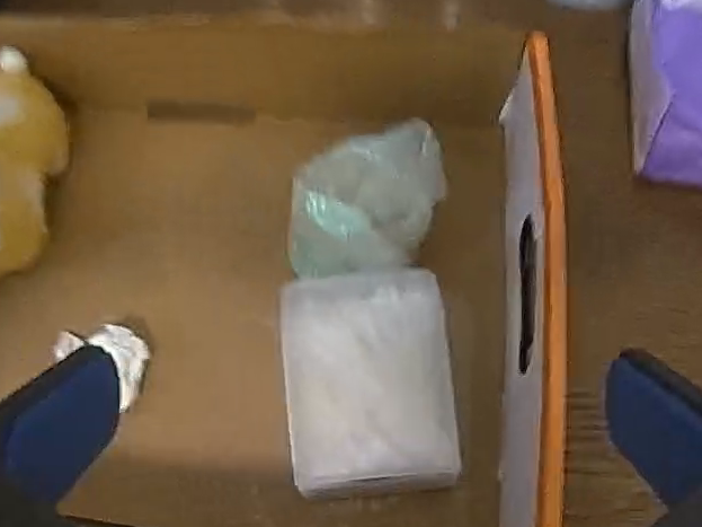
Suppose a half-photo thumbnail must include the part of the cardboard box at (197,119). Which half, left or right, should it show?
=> left
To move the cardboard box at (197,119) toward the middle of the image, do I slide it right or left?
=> right
